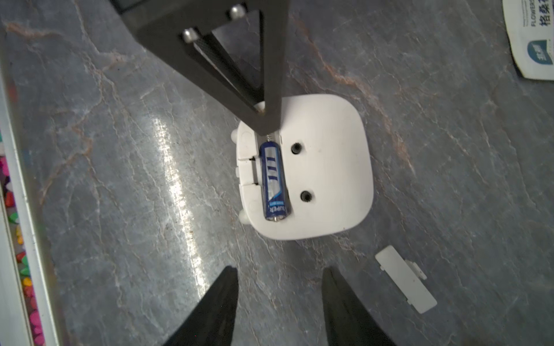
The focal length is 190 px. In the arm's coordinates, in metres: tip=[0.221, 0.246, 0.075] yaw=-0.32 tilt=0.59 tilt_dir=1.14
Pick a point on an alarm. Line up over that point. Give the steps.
Alarm: pixel (324, 167)
Spot straight below the gripper: (273, 244)
Error right in the image ≈ 0.030 m
Error up in the image ≈ 0.054 m
Image right, in the arm's axes = (cos(yaw), sin(yaw)) = (cos(-0.32), sin(-0.32)) = (0.949, -0.315)
Image up, in the arm's axes = (-sin(yaw), cos(yaw)) = (0.315, 0.949)
Move = error right × image right + error up × image up = 0.030 × (0.949, -0.315) + 0.054 × (0.315, 0.949) = (0.045, 0.042) m
Target = tip + move = (0.221, 0.246) + (0.045, 0.042) = (0.266, 0.288) m
Length of the move = √(0.045² + 0.042²) = 0.062 m
Lined up before moving (within 0.02 m)? 0.062 ≥ 0.02, so no
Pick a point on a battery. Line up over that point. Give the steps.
Battery: pixel (274, 180)
Spot straight below the gripper: (273, 244)
Error right in the image ≈ -0.002 m
Error up in the image ≈ 0.047 m
Image right, in the arm's axes = (cos(yaw), sin(yaw)) = (cos(-0.32), sin(-0.32)) = (0.949, -0.315)
Image up, in the arm's axes = (-sin(yaw), cos(yaw)) = (0.315, 0.949)
Move = error right × image right + error up × image up = -0.002 × (0.949, -0.315) + 0.047 × (0.315, 0.949) = (0.013, 0.045) m
Target = tip + move = (0.221, 0.246) + (0.013, 0.045) = (0.234, 0.291) m
Length of the move = √(0.013² + 0.045²) = 0.047 m
Lined up before moving (within 0.02 m)? 0.047 ≥ 0.02, so no
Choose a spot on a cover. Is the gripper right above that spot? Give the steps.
Cover: pixel (404, 278)
Spot straight below the gripper: (273, 244)
Error right in the image ≈ 0.110 m
Error up in the image ≈ -0.027 m
Image right, in the arm's axes = (cos(yaw), sin(yaw)) = (cos(-0.32), sin(-0.32)) = (0.949, -0.315)
Image up, in the arm's axes = (-sin(yaw), cos(yaw)) = (0.315, 0.949)
Move = error right × image right + error up × image up = 0.110 × (0.949, -0.315) + (-0.027) × (0.315, 0.949) = (0.096, -0.060) m
Target = tip + move = (0.221, 0.246) + (0.096, -0.060) = (0.317, 0.186) m
Length of the move = √(0.096² + (-0.060)²) = 0.113 m
Lined up (within 0.02 m)? 0.113 ≥ 0.02, so no
